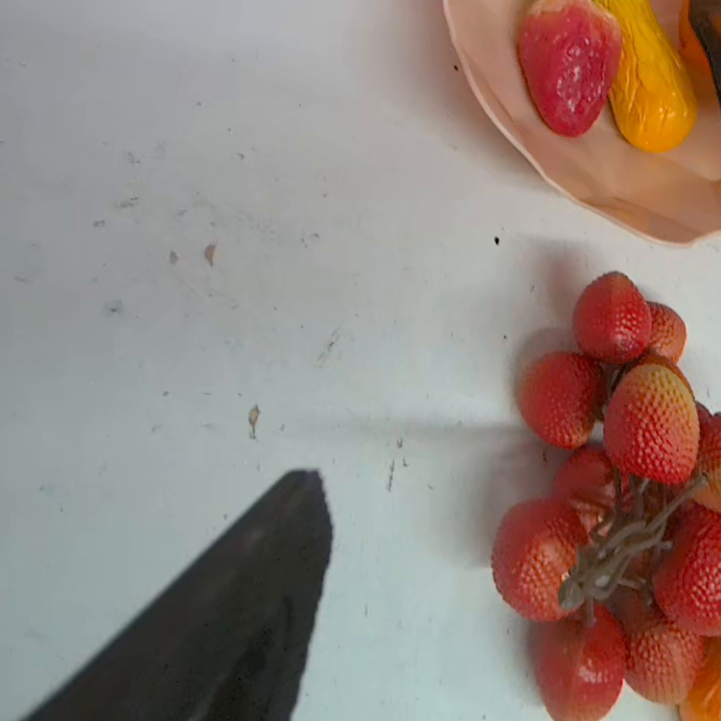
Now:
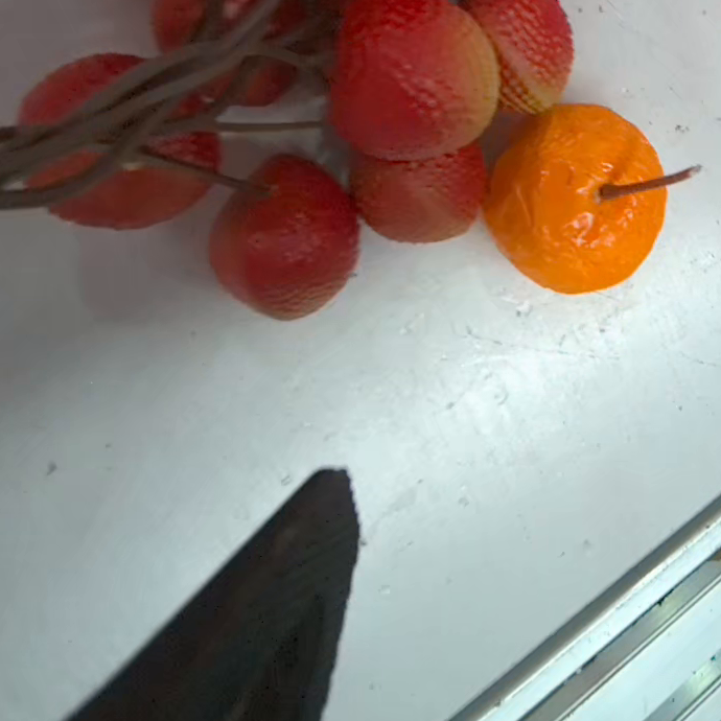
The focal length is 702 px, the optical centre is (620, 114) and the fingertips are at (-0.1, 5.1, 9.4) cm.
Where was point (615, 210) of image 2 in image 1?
out of view
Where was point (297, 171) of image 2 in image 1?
[604, 612]
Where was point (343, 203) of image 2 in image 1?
[623, 647]
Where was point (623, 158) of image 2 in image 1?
out of view
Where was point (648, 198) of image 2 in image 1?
out of view
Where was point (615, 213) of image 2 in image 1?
out of view
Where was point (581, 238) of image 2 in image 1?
out of view
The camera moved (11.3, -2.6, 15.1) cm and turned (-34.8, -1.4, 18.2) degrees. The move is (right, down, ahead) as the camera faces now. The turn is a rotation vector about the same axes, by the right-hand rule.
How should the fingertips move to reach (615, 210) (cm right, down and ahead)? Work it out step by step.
Match in image 1: out of view, so can't triangulate
Estimated depth ~ 20.2 cm
Right of the camera ~ -0.1 cm
Down from the camera ~ 2.6 cm
From the fingertips = (right, down, depth) - fingertips = (-0.1, 2.6, 20.2) - (-0.1, 5.1, 9.4) = (0.0, -2.5, 10.8) cm
Would closing now pinch that exact spot? no
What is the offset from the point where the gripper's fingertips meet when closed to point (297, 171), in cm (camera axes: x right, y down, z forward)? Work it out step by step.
Match in image 1: (604, 612)
Lens distortion: small
Corrected for the turn = (604, 612) rotated by (34.8, 1.4, -18.2) degrees = (690, 109)
Parallax in x = 690 - 297 = 393 px
Pixels from centre = 690 - 620 = 70 px
Depth = (focal length * move right - pixels from centre * move ahead) / parallax = (702 * 11.3 - 70 * 15.1) / 393 = (7932.6 - 1057) / 393 = 6875.6 / 393 = 17.5 cm
Right of the camera = (x - centre x) * depth / focal length = (297 - 620) * 17.5 / 702 = -8.1 cm
Down from the camera = (y - centre y) * depth / focal length = (171 - 114) * 17.5 / 702 = 1.4 cm
From the fingertips = (right, down, depth) - fingertips = (-8.1, 1.4, 17.5) - (-0.1, 5.1, 9.4) = (-8.0, -3.7, 8.1) cm
Would closing now pinch that exact spot? no
